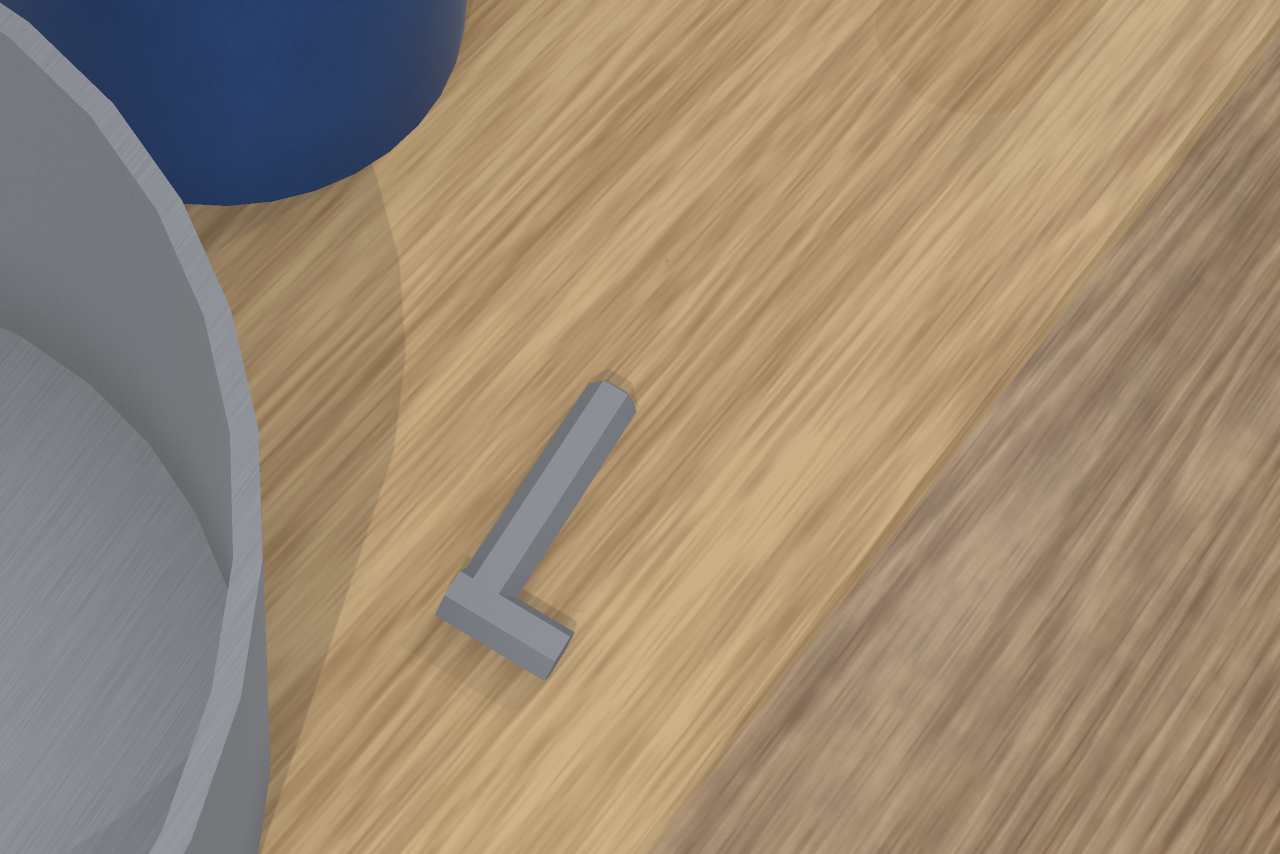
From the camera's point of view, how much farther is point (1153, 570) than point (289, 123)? 103.4 cm
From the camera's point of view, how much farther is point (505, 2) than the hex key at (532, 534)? 5.0 cm
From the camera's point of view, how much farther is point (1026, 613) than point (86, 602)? 102.3 cm
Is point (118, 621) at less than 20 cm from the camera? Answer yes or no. No
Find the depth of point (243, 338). 30.5 cm
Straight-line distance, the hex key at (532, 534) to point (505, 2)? 10.8 cm
